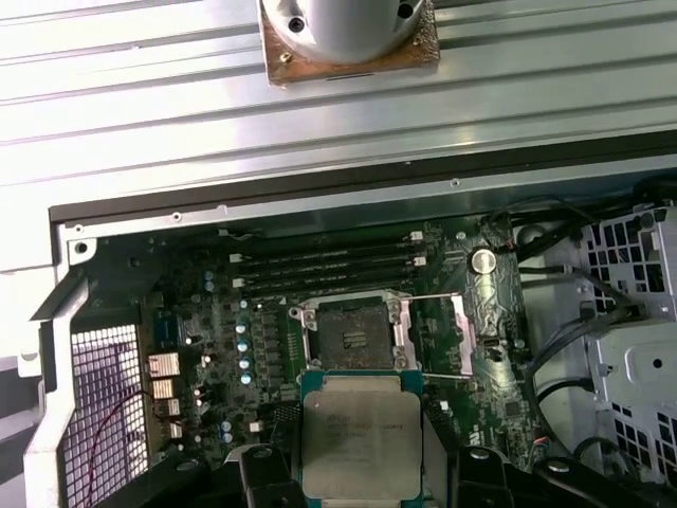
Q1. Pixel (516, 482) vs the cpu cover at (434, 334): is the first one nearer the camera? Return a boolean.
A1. true

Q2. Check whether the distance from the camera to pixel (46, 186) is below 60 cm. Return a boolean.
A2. true

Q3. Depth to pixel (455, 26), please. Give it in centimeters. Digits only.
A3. 38.4

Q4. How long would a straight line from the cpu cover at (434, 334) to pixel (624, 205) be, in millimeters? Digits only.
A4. 177

